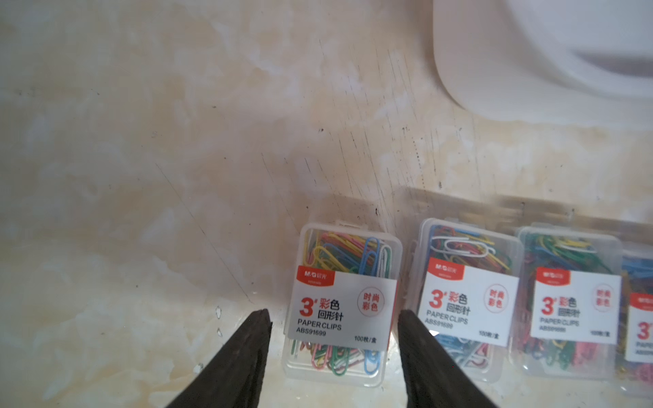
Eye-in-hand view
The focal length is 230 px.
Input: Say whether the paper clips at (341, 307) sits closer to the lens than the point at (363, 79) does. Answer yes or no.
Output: Yes
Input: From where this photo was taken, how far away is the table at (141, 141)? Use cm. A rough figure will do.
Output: 12cm.
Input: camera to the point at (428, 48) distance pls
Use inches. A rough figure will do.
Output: 5in, roughly.
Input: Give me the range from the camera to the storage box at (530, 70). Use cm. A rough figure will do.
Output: I'd estimate 8cm.
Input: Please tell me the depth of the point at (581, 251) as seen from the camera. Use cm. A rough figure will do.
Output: I'd say 11cm.
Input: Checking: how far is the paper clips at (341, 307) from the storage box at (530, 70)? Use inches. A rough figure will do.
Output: It's about 5in.
